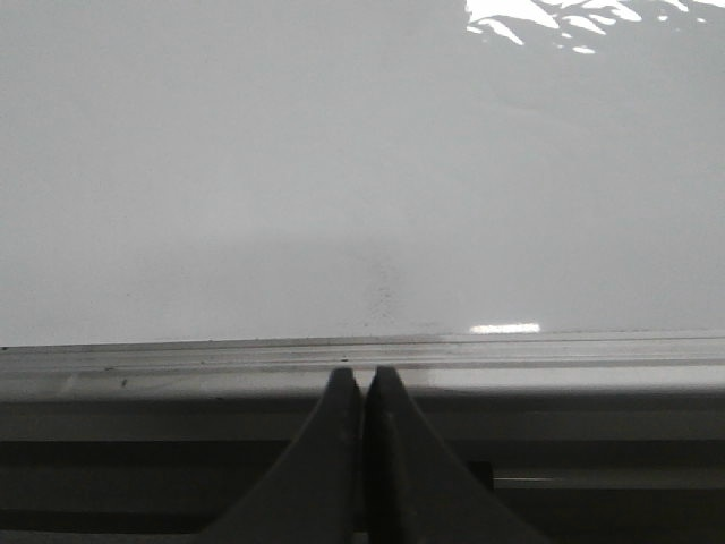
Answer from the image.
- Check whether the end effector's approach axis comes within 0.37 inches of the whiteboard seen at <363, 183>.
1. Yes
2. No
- 2. No
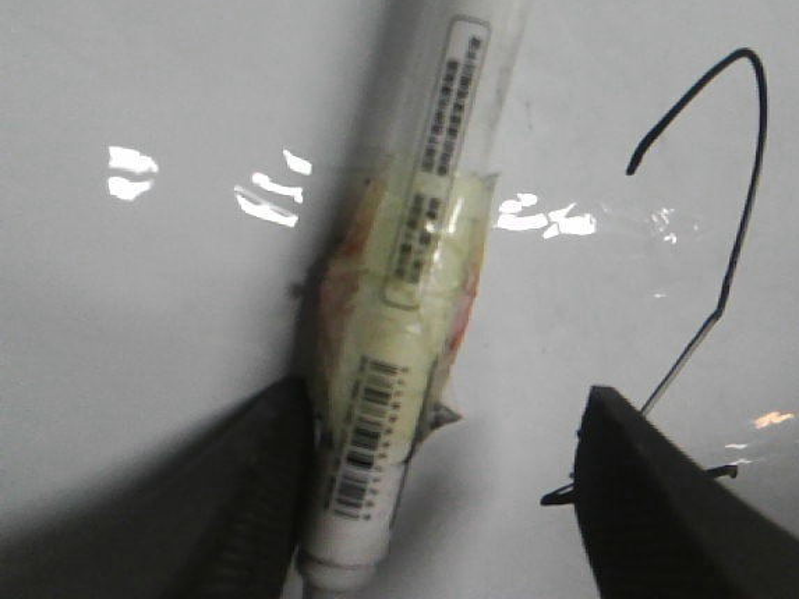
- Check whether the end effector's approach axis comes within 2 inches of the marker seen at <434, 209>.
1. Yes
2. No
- 1. Yes
